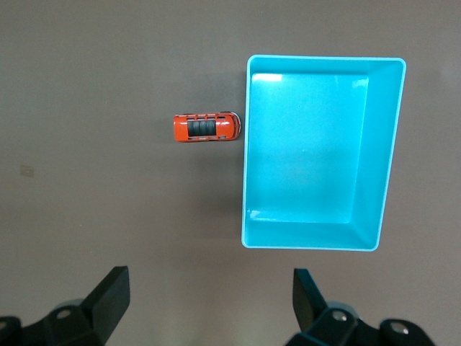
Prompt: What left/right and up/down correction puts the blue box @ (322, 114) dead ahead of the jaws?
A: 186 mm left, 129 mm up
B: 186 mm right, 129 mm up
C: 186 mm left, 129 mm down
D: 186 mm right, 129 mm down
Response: B: 186 mm right, 129 mm up

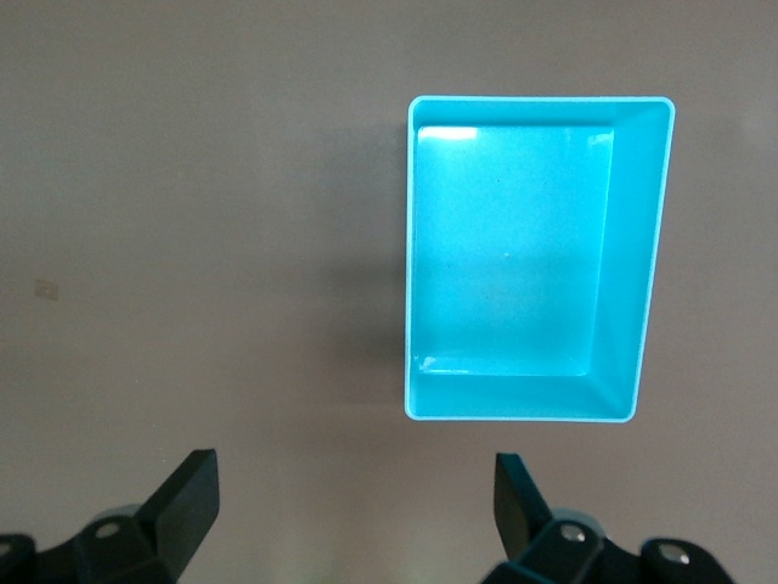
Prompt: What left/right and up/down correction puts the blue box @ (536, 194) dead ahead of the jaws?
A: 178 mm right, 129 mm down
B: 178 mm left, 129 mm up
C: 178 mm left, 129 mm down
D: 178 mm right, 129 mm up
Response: D: 178 mm right, 129 mm up

